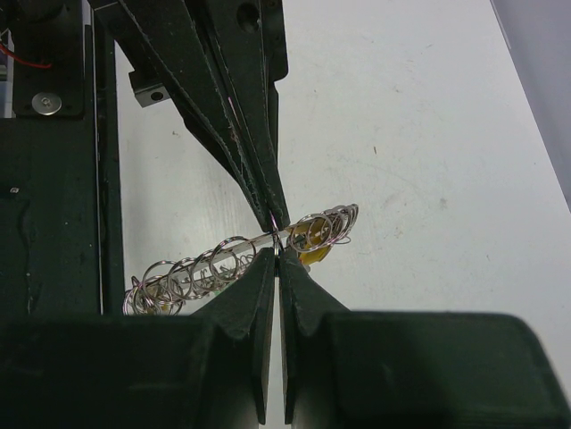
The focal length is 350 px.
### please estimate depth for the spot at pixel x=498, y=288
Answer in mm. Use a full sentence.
The spot at pixel x=498, y=288 appears at a camera distance of 506 millimeters.

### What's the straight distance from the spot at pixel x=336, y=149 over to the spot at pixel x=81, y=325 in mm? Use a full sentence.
The spot at pixel x=81, y=325 lies at a distance from the spot at pixel x=336, y=149 of about 484 millimeters.

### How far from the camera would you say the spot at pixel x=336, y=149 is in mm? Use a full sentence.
Relative to the camera, the spot at pixel x=336, y=149 sits at a depth of 497 millimeters.

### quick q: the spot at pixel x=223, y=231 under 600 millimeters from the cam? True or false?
true

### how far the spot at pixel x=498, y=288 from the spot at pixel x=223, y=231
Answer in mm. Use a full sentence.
The spot at pixel x=498, y=288 and the spot at pixel x=223, y=231 are 403 millimeters apart.

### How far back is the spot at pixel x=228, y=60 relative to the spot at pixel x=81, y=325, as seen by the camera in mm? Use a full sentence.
Taking the spot at pixel x=81, y=325 as the reference, the spot at pixel x=228, y=60 is farther away by 91 millimeters.

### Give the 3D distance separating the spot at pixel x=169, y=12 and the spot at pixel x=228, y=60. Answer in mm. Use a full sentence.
A straight line from the spot at pixel x=169, y=12 to the spot at pixel x=228, y=60 would be 24 millimeters long.

